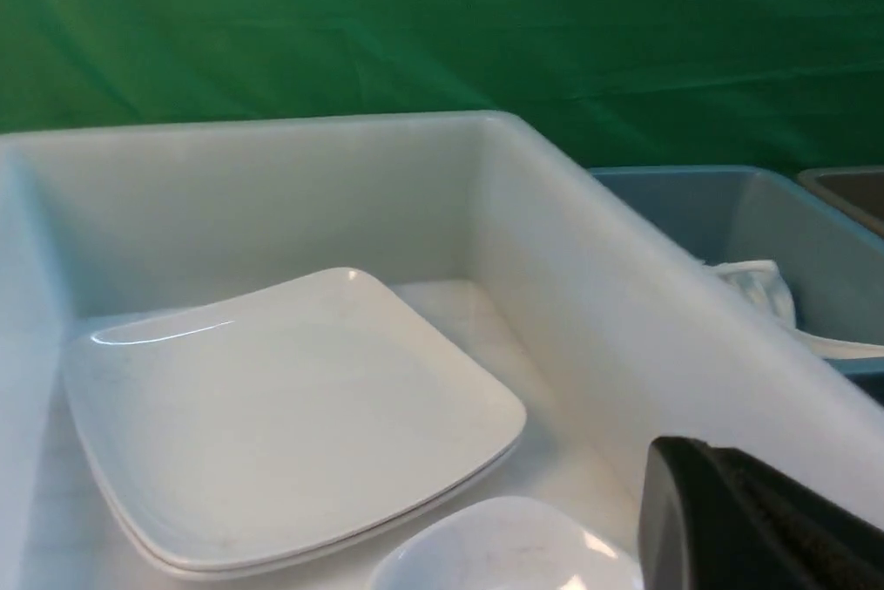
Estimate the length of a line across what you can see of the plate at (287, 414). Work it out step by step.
True span ≈ 24.8 cm
Opposite edges: (93, 471), (481, 367)
Span in the image = √((481 − 93)² + (471 − 367)²) = 402 px
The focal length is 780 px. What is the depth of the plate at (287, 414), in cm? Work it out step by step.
Depth = focal length × true span ÷ span in the image = 780 × 24.8 ÷ 402 = 48.1 cm
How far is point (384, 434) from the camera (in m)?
0.486
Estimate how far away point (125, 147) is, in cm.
53.8
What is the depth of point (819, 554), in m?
0.085
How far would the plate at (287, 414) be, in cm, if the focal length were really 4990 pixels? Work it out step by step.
Depth = focal length × true span ÷ span in the image = 4990 × 24.8 ÷ 402 = 307.8 cm
